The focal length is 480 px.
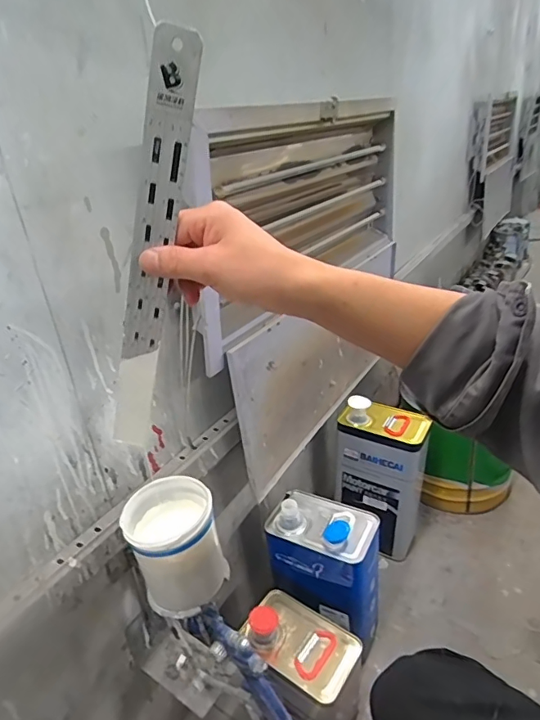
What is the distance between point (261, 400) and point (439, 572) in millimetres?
611

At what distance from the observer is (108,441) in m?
0.560

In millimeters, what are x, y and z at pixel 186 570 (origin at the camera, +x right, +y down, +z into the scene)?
(-85, 213, 488)

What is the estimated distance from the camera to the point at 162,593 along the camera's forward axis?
0.515 m

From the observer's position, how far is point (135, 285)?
0.396m

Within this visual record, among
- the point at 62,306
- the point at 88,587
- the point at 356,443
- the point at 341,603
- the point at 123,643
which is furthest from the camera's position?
the point at 356,443

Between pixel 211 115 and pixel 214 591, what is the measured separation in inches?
20.46

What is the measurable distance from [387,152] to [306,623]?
3.039 ft

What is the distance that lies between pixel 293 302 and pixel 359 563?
0.508m

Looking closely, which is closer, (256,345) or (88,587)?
(88,587)

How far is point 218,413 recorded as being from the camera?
2.395 feet

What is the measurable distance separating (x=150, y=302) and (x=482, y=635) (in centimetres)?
88.5

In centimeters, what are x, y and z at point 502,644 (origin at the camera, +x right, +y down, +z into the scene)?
(41.7, 50.9, 86.5)

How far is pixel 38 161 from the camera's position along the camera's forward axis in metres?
0.436

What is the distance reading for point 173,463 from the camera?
65.5 centimetres

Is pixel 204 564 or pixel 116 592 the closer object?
pixel 204 564

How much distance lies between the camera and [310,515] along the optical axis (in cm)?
82.2

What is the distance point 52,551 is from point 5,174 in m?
0.377

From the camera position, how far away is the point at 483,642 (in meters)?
0.871

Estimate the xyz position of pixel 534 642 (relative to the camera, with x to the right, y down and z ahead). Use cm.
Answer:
(47.0, 50.2, 85.7)

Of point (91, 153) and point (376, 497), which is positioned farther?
point (376, 497)

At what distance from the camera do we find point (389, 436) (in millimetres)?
938

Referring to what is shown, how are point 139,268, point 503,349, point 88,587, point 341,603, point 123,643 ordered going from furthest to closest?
point 341,603, point 123,643, point 88,587, point 139,268, point 503,349
